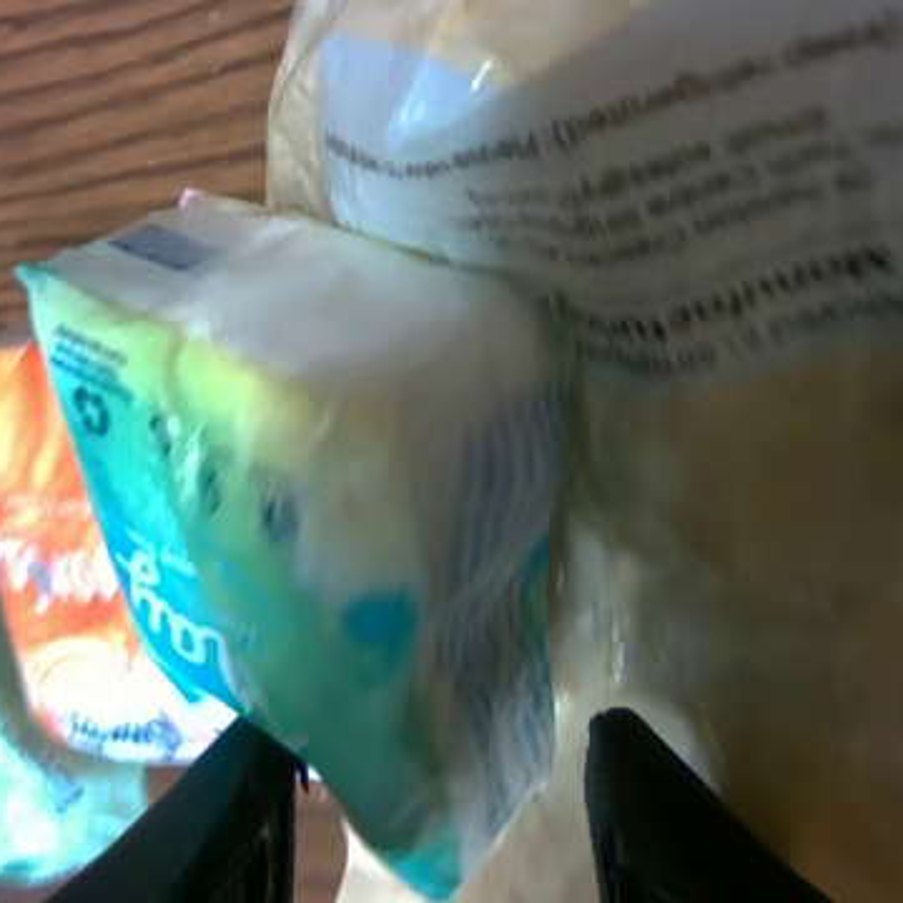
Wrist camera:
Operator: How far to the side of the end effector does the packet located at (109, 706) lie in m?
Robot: Left 0.059 m.
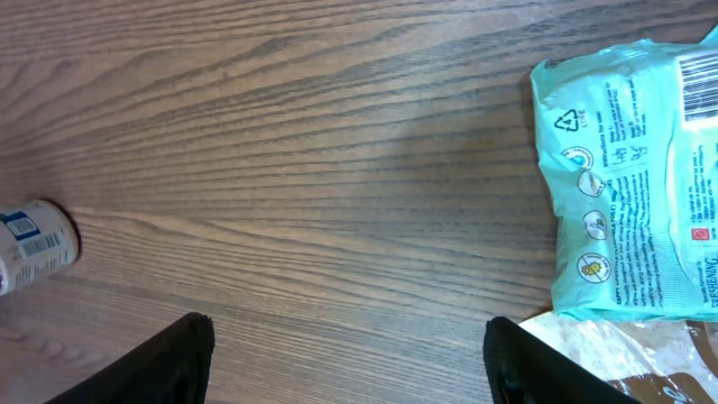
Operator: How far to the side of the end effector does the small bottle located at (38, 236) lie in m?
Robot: Left 0.259 m.
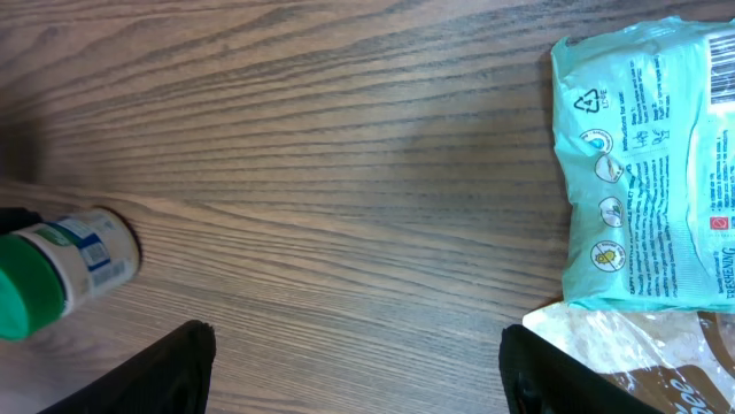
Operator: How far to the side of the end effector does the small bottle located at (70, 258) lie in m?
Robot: Left 0.196 m.
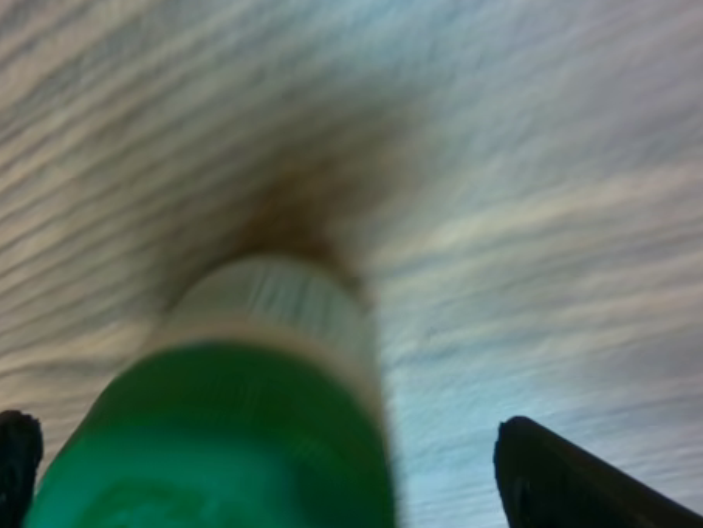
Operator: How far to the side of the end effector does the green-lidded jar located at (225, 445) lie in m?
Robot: Left 0.008 m.
